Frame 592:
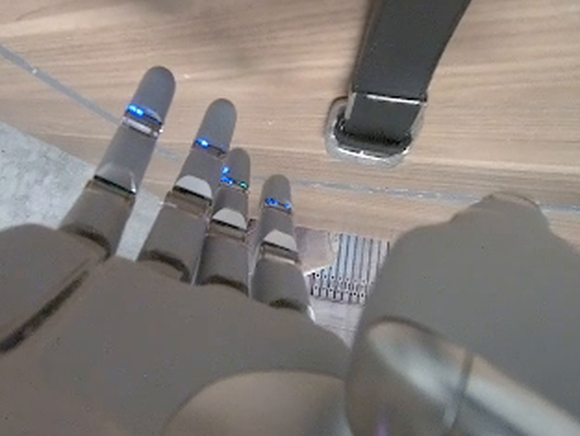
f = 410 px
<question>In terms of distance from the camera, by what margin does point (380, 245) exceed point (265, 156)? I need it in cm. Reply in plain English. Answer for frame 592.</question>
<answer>29.6 centimetres, approximately.</answer>
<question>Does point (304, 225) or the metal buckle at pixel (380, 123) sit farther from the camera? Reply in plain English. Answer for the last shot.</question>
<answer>That would be point (304, 225).</answer>
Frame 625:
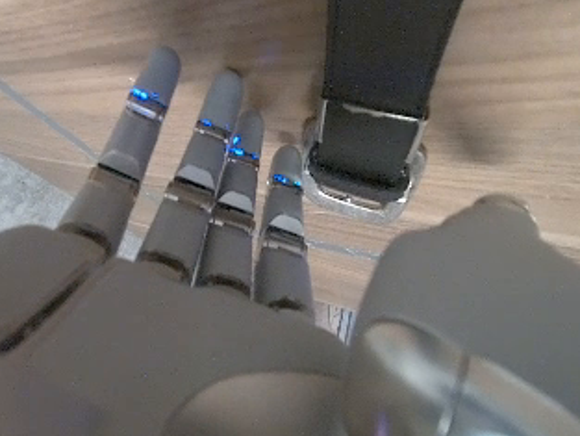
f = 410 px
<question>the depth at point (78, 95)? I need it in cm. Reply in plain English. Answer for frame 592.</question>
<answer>Roughly 32.8 centimetres from the viewpoint.</answer>
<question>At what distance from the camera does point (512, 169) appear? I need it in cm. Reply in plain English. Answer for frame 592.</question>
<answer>Depth: 28.8 centimetres.</answer>
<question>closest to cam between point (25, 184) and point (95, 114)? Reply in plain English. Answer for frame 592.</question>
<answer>Point (95, 114) is nearer.</answer>
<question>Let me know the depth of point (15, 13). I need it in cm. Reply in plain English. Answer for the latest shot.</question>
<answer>Roughly 17.8 centimetres.</answer>
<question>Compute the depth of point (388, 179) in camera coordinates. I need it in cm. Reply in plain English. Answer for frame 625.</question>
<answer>Close to 17.6 centimetres.</answer>
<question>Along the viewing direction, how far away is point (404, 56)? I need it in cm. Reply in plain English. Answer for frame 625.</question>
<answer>About 12.3 centimetres from the camera.</answer>
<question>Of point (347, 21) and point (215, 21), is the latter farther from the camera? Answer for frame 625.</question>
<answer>Yes</answer>
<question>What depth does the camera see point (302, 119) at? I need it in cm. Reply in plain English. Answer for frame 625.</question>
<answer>It's roughly 18.3 centimetres from the lens.</answer>
